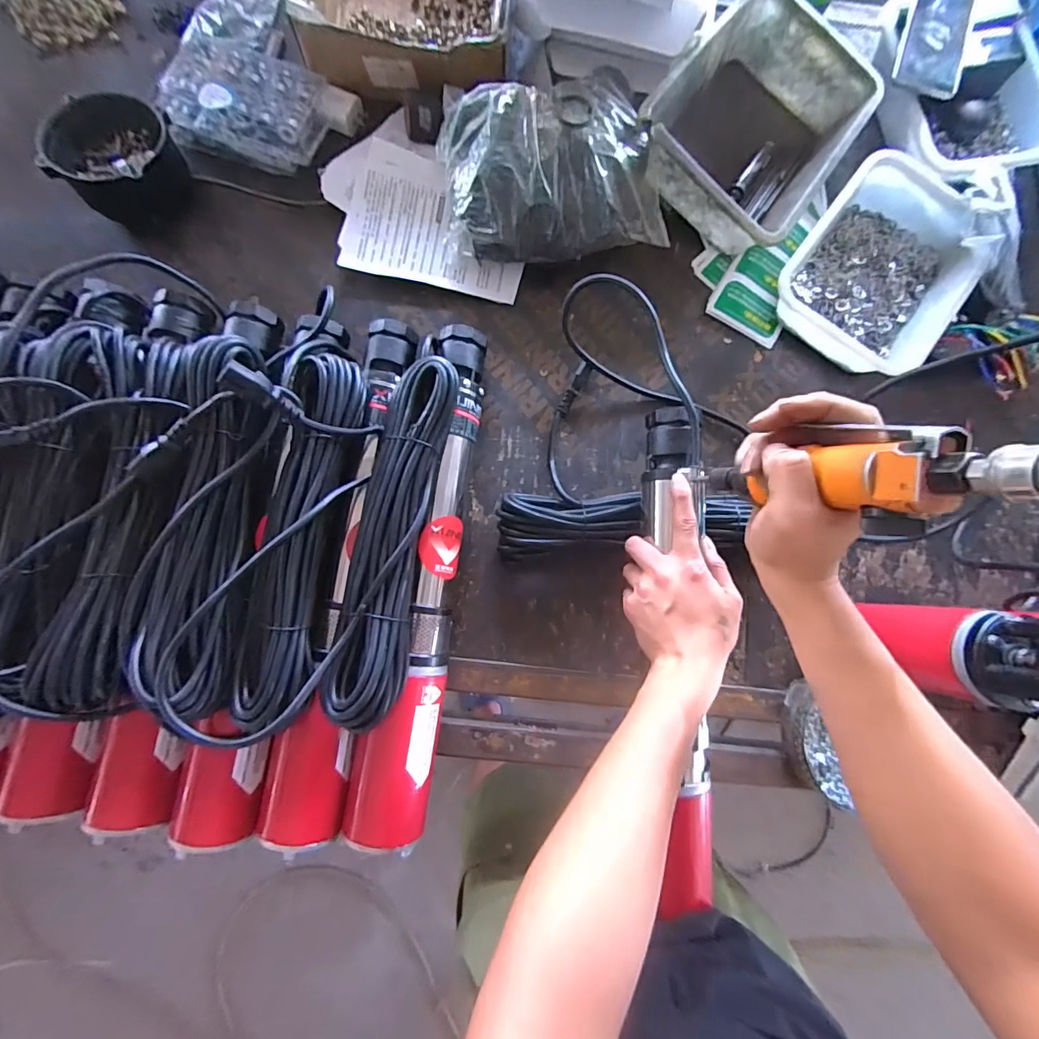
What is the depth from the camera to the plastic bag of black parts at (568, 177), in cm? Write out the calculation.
Opposite edges: (438, 153), (647, 153)
Physical size across the line of sight ~ 24.6 cm
Size in the image = 647 - 438 = 209 px
Focal length ~ 470 px
Distance = focal length * physical size / size in the image = 470 * 24.6 / 209 = 55.3 cm
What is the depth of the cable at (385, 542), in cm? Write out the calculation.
Opposite edges: (437, 355), (352, 732)
Physical size across the line of sight ~ 35.5 cm
Size in the image = sqrt((437 - 352)**2 + (732 - 355)**2) = 386 px
Distance = focal length * physical size / size in the image = 470 * 35.5 / 386 = 43.2 cm
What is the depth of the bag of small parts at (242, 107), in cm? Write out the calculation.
Opposite edges: (159, 81), (328, 131)
Physical size across the line of sight ~ 21.1 cm
Size in the image = sqrt((328 - 159)**2 + (131 - 81)**2) = 176 px
Distance = focal length * physical size / size in the image = 470 * 21.1 / 176 = 56.3 cm
